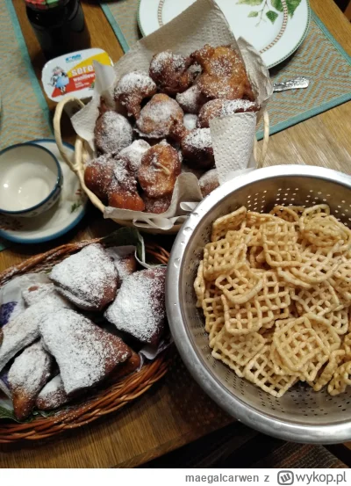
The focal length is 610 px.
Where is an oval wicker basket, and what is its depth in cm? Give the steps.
Location: (87, 153)
Endpoints: (60, 153), (259, 167)
Size in the image = √((259 - 60)² + (167 - 153)²) = 199 px
Physical size ≈ 24.1 cm
Depth = focal length × physical size / size in the image = 610 × 24.1 / 199 = 73.9 cm
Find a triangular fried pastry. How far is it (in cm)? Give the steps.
Location: (82, 349)
Endpoints: (46, 318), (109, 373)
Size in the image = √((109 - 46)² + (373 - 318)²) = 84 px
Physical size ≈ 8.8 cm
Depth = focal length × physical size / size in the image = 610 × 8.8 / 84 = 63.9 cm
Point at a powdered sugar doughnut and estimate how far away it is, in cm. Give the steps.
Location: (223, 110)
Endpoints: (198, 116), (255, 103)
Size in the image = √((255 - 198)² + (116 - 103)²) = 58 px
Physical size ≈ 6.9 cm
Depth = focal length × physical size / size in the image = 610 × 6.9 / 58 = 72.6 cm
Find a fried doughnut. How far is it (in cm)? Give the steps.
Location: (222, 74)
Endpoints: (200, 49), (251, 100)
Size in the image = √((251 - 200)² + (100 - 49)²) = 72 px
Physical size ≈ 8.7 cm
Depth = focal length × physical size / size in the image = 610 × 8.7 / 72 = 73.7 cm
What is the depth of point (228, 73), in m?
0.742
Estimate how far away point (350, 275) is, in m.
0.616
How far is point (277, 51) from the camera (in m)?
0.820
